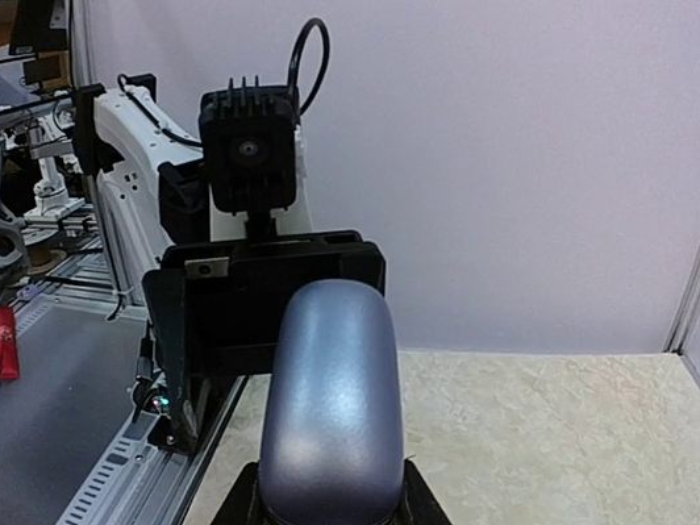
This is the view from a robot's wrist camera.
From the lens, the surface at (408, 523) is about 2.9 inches away.
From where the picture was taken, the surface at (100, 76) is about 23.4 inches away.
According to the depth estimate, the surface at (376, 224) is 25.5 inches from the camera.
